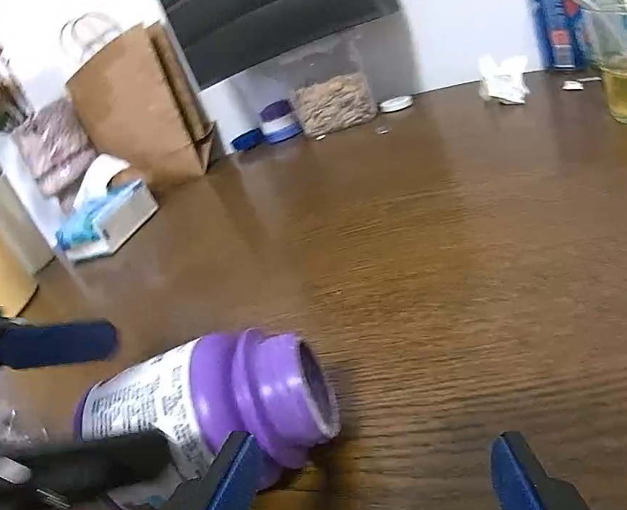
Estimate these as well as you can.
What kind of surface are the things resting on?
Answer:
A brown wooden tabletop
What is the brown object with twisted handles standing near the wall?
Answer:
It is a brown paper bag.
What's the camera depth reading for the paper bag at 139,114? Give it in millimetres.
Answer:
The depth is 626 mm.
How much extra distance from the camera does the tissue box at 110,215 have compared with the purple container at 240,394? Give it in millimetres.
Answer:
It's 386 mm deeper.
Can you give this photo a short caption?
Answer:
Open purple bottle lying near a gripper
